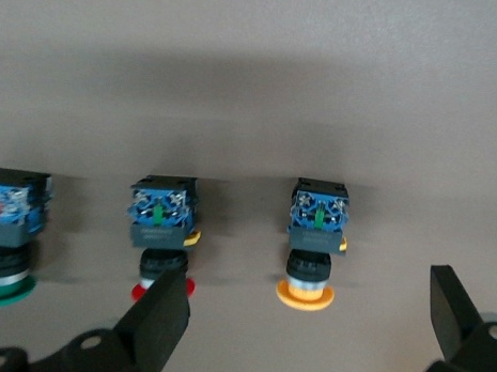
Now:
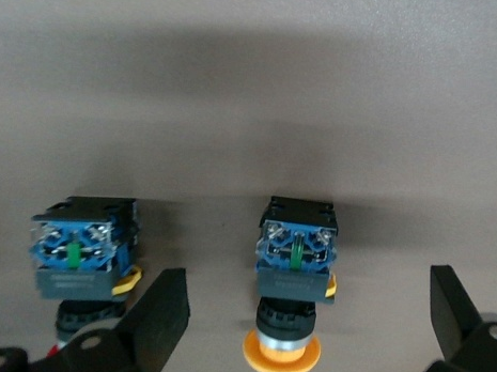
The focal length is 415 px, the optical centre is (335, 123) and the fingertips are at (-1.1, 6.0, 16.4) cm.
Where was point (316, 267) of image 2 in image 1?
[333, 227]
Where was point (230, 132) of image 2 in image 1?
[266, 128]
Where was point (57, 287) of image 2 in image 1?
[145, 238]
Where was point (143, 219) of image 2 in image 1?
[202, 194]
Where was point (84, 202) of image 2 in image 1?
[161, 179]
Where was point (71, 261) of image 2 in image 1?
[155, 219]
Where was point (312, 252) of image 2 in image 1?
[330, 216]
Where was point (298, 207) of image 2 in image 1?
[320, 185]
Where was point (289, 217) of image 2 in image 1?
[314, 190]
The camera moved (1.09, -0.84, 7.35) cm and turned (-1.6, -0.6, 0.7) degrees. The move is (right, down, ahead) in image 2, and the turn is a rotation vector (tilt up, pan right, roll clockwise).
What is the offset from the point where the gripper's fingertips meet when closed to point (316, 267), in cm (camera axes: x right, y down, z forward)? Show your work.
Same point in image 1: (333, 227)
Lens distortion: small
Without the rotation = (333, 227) rotated by (1.6, 0.6, -0.7) degrees = (339, 215)
Disparity in y = 215 - 267 = -52 px
Pixels from centre = 215 - 123 = 92 px
Depth = (focal length * move down - pixels from centre * move ahead) / disparity = (415 * (-0.84) - 92 * 7.35) / (-52) = (-348.6 - 676.2) / (-52) = -1024.8 / (-52) = 19.7 cm
Right of the camera = (x - centre x) * depth / focal length = (316 - 335) * 19.7 / 415 = -0.9 cm
Down from the camera = (y - centre y) * depth / focal length = (267 - 123) * 19.7 / 415 = 6.8 cm
Offset = (right, down, depth) - fingertips = (-0.9, 6.8, 19.7) - (-1.1, 6.0, 16.4) = (0.2, 0.8, 3.3) cm
If I closed now, would that point be between the fingertips? no
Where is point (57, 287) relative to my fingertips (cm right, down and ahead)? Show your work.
Same point in image 1: (145, 238)
Lens distortion: small
Without the rotation = (145, 238) rotated by (1.6, 0.6, -0.7) degrees = (153, 227)
Disparity in x = 153 - 57 = 96 px
Pixels from centre = 153 - 335 = -182 px
Depth = (focal length * move right - pixels from centre * move ahead) / disparity = (415 * 1.09 - (-182) * 7.35) / 96 = (452.35 - (-1337.7)) / 96 = 1790.05 / 96 = 18.6 cm
Right of the camera ~ -12.7 cm
Down from the camera ~ 7.4 cm
Offset = (right, down, depth) - fingertips = (-12.7, 7.4, 18.6) - (-1.1, 6.0, 16.4) = (-11.6, 1.4, 2.2) cm
If I closed now, would that point be between the fingertips? no
